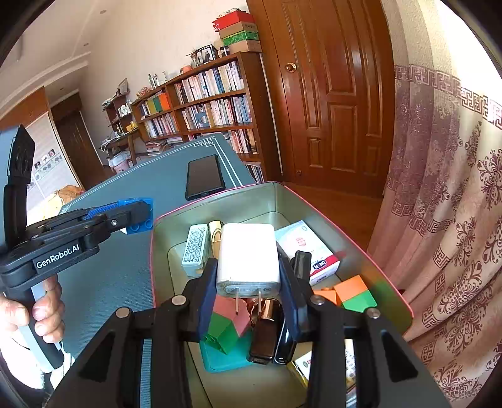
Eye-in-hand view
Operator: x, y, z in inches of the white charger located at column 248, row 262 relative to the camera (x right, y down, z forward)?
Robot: (0.0, 1.1, 4.3)
